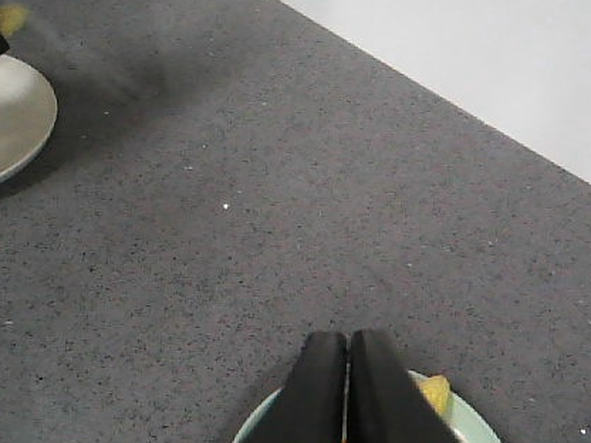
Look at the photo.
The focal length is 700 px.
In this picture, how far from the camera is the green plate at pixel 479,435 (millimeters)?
Its depth is about 479 mm.
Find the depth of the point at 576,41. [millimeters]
That's 614 mm.
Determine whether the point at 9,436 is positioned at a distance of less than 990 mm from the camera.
yes
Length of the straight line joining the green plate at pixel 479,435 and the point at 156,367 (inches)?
~9.3 in
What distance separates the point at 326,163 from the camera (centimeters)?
Depth: 67.8 cm.
